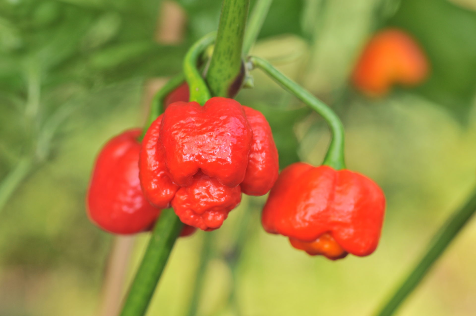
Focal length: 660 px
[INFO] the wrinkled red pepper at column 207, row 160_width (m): 0.040
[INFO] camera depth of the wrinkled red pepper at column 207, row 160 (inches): 7.3
